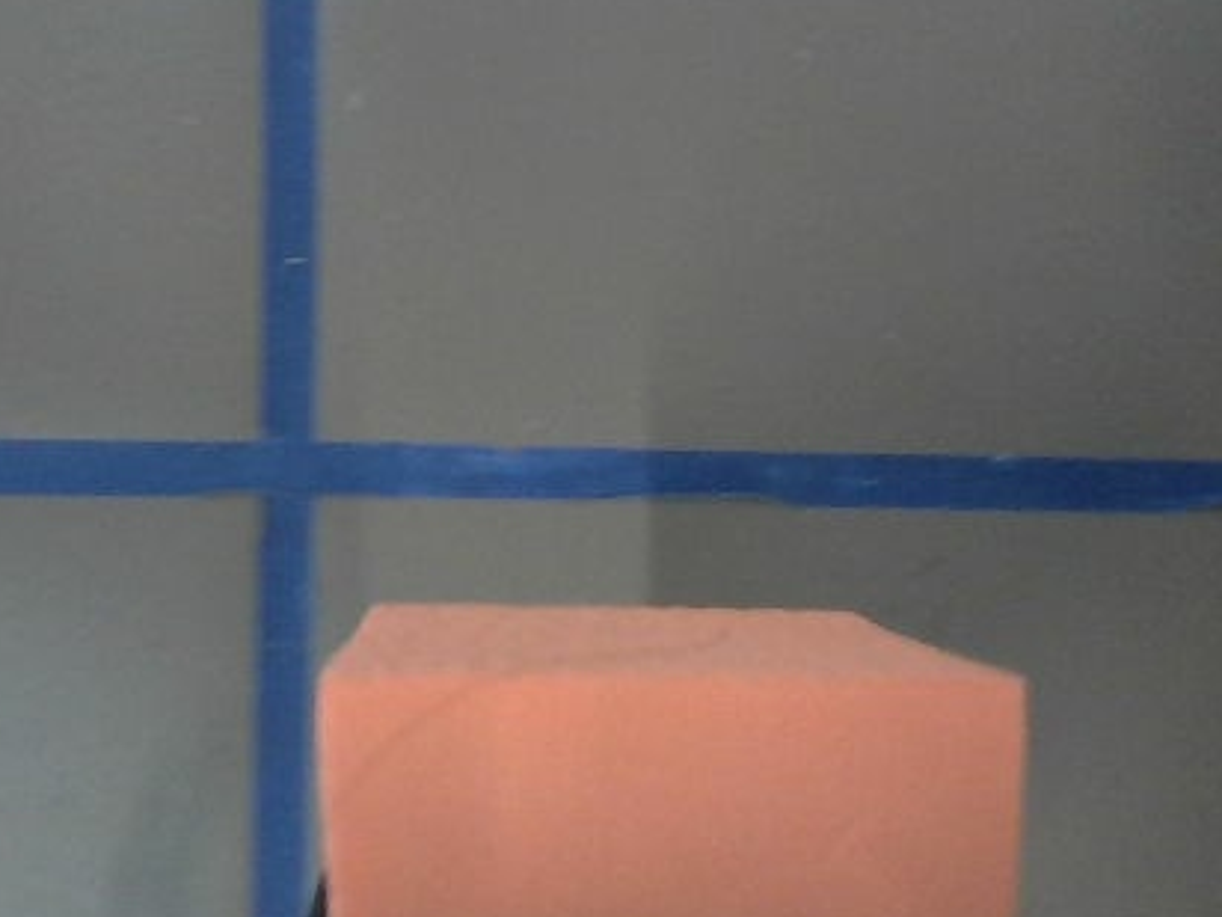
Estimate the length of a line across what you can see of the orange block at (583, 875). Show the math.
Real span ≈ 6.0 cm
Edges: (327, 875), (1015, 875)
Span in pixels = 1015 - 327 = 688 px
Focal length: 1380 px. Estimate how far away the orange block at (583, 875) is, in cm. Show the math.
Distance = focal length · real span / span in pixels = 1380 · 6.0 / 688 = 12.0 cm
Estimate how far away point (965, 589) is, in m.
0.247
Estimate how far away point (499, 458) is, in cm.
24.6
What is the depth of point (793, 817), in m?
0.119
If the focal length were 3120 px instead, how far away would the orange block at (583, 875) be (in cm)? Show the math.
Distance = focal length · real span / span in pixels = 3120 · 6.0 / 688 = 27.2 cm
